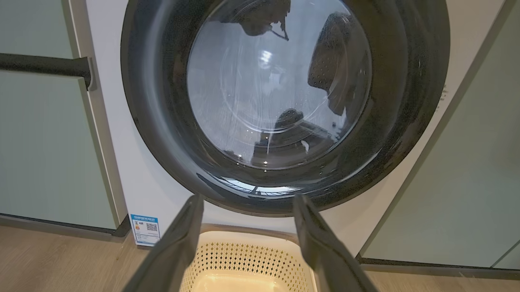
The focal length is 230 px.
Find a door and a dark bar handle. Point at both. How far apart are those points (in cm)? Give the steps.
Door: at (278, 95), depth ≈ 39.9 cm
Dark bar handle: at (16, 65), depth ≈ 37.7 cm
Offset across the image ≈ 44.9 cm
Depth offset = 39.9 - 37.7 = 2.2 cm
Distance = √(offset across the image² + depth offset²) = √(44.9² + 2.2²) = 45.0 cm
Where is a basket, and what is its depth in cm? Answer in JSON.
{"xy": [241, 257], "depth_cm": 60.6}
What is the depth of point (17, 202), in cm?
57.2
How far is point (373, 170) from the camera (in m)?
0.416
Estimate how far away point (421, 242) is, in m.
0.582
